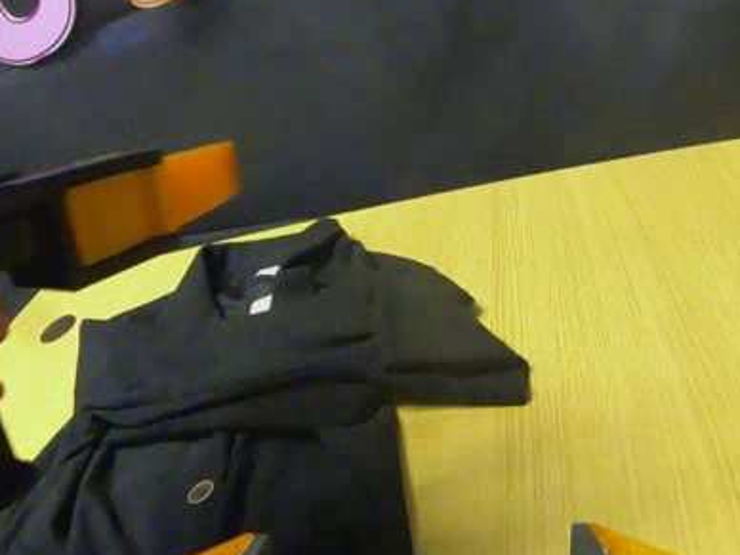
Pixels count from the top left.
**I'd like the distance from the camera to the black garment at pixel (281, 483). (in inches) Tell me briefly.**
Somewhere near 14in.

**Depth of the spot at (443, 245) from the viewer in inches? Tell me briefly.**
It's 22in away.

**What depth does the camera see the spot at (92, 18) at in inches? Tell me briefly.**
28in, roughly.

